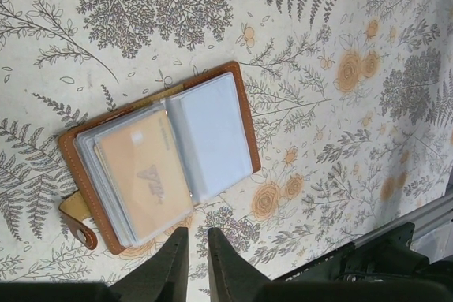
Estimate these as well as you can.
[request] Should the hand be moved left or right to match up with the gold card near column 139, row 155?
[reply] Left.
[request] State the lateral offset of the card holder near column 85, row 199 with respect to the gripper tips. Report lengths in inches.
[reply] Left 3.2 inches.
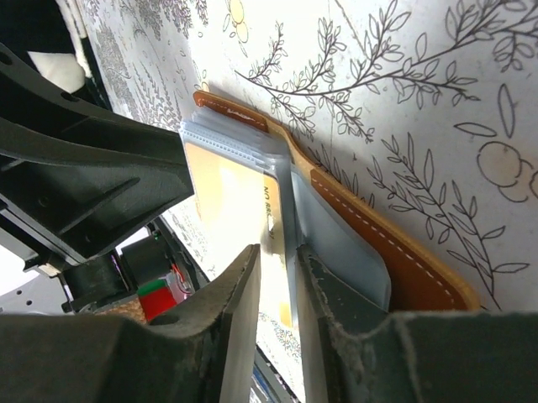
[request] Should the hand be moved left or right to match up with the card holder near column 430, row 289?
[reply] Right.
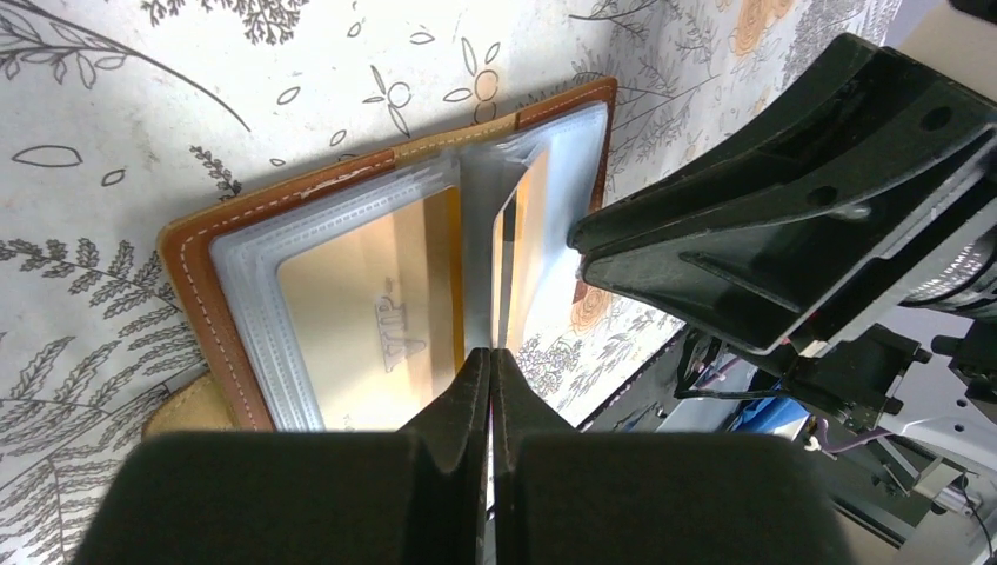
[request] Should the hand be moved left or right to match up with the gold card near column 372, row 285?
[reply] Left.
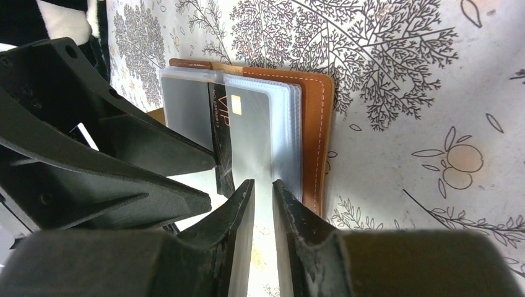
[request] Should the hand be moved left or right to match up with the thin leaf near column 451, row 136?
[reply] Right.
